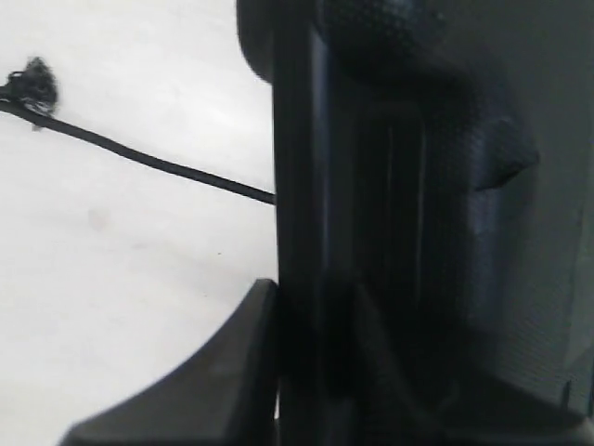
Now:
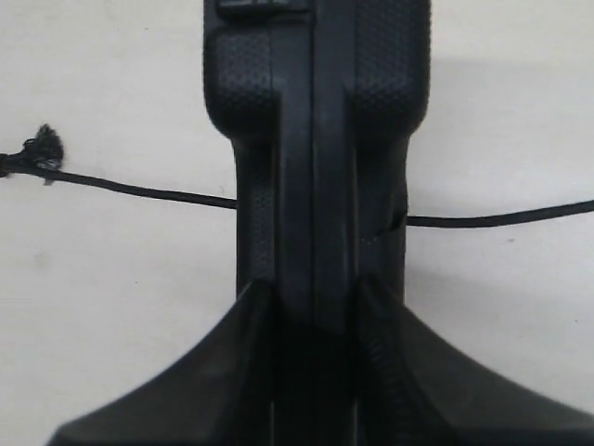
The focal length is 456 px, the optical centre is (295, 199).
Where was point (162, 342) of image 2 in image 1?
hidden
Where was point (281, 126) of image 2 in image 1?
moved
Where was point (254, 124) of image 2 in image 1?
moved
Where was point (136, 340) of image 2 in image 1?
[210, 325]
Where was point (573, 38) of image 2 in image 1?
out of view
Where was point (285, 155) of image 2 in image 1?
moved
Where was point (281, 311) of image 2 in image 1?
on the gripper
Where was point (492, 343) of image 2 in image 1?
out of view
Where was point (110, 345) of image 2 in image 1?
[177, 329]
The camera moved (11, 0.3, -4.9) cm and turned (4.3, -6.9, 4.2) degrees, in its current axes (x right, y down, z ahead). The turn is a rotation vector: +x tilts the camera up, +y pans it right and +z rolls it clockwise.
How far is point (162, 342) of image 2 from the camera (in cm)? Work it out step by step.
In image 1: hidden, so can't triangulate
Depth ≈ 35.4 cm
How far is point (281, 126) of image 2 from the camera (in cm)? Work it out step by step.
In image 1: it moved, so can't triangulate
Depth ≈ 10.8 cm
